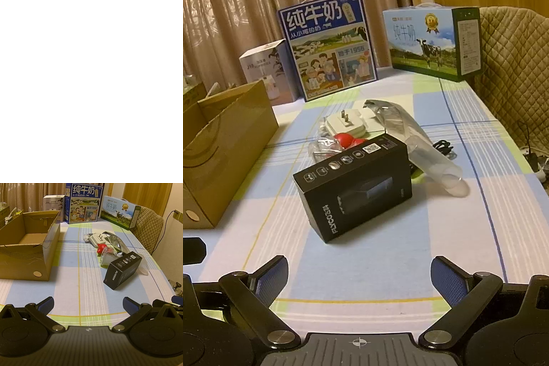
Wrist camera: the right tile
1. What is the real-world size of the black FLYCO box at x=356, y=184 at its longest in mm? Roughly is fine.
~131 mm
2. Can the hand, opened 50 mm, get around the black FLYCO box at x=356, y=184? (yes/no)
No
